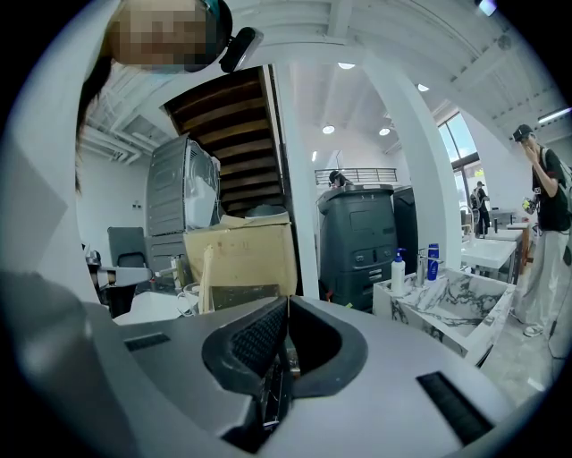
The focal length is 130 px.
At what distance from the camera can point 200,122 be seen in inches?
50.12

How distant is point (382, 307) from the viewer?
448 mm

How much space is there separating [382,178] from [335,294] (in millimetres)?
5016

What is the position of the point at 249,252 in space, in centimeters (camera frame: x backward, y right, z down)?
(-54.5, -15.8, 9.8)

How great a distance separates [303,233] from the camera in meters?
0.760

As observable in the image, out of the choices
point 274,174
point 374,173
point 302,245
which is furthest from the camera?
point 374,173

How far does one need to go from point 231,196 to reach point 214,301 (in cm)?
235.4

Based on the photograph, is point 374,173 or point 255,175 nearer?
point 255,175

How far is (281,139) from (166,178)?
185.6 cm

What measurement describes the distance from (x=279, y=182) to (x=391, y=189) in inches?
69.68

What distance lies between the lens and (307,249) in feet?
2.491

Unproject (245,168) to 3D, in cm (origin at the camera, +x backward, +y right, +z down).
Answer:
(-196.0, -66.8, -95.2)

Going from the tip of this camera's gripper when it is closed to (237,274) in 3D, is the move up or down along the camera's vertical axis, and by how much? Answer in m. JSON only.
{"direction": "down", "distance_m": 0.148}

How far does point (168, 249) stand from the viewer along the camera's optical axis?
867 mm

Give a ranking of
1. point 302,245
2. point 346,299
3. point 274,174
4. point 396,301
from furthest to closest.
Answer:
point 274,174 → point 346,299 → point 302,245 → point 396,301

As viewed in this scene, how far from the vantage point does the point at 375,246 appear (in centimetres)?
81.8

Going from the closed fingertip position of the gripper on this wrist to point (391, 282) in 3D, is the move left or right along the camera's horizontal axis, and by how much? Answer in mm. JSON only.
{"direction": "right", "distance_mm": 473}

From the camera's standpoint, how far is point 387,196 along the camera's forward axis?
838 millimetres

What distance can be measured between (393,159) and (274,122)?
4.747 meters

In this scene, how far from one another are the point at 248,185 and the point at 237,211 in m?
0.694

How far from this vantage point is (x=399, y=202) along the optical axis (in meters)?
0.973

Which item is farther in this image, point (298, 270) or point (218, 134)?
point (218, 134)

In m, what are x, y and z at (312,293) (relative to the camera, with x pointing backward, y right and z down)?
(-0.760, 0.147, 0.389)

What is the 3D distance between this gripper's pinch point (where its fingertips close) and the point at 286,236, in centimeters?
43.9

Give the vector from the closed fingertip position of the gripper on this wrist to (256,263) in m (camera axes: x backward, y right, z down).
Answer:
(-0.446, -0.124, 0.092)

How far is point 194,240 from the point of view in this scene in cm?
57.0

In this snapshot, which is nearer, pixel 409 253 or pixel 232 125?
pixel 409 253
